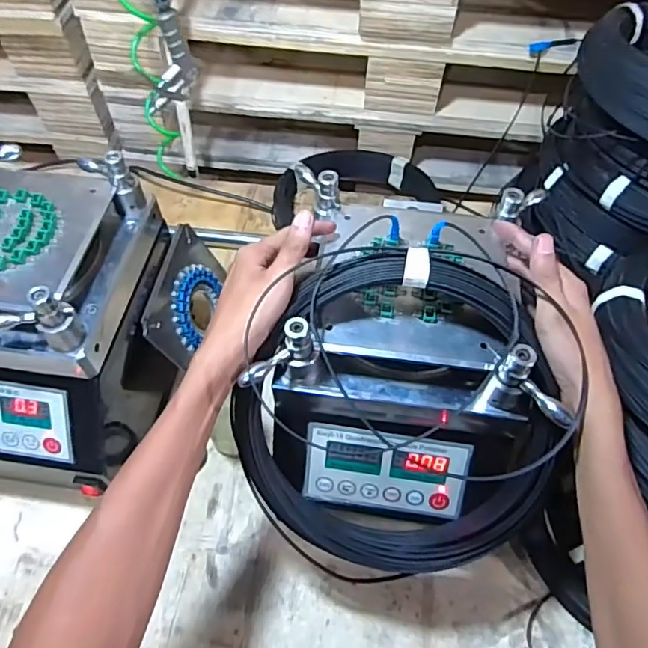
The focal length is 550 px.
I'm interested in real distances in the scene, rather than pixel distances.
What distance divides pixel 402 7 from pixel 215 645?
0.85 metres

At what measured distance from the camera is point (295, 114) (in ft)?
3.15

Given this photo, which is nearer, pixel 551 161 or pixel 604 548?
pixel 604 548

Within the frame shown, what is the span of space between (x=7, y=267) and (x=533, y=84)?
2.528 feet

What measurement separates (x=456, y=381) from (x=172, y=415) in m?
0.24

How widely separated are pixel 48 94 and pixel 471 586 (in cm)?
106.9

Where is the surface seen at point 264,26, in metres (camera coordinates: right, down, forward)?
(-0.092, -0.459, 0.846)

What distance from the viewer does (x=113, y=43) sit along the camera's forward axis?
2.877 ft

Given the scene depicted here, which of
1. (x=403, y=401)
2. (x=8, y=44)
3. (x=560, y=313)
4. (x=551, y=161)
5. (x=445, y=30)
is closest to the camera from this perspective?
(x=560, y=313)

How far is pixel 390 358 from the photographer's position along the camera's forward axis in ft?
1.52

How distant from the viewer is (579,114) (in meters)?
0.70

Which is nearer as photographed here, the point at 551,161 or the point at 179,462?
the point at 179,462

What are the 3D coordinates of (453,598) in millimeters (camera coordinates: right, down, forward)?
(141, 299, 597)

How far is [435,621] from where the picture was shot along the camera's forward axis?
1.921ft

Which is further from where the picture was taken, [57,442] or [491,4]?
[491,4]

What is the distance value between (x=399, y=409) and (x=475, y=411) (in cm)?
8.2

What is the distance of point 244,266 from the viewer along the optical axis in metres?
0.45

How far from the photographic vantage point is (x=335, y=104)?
3.103 ft

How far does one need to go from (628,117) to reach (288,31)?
0.51 meters

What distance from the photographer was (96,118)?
3.472ft

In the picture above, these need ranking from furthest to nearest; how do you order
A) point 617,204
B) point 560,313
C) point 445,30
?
1. point 445,30
2. point 617,204
3. point 560,313

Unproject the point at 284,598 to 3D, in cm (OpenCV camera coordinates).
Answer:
(-4.3, 30.0, 59.8)

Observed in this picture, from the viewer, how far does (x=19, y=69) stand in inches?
38.42
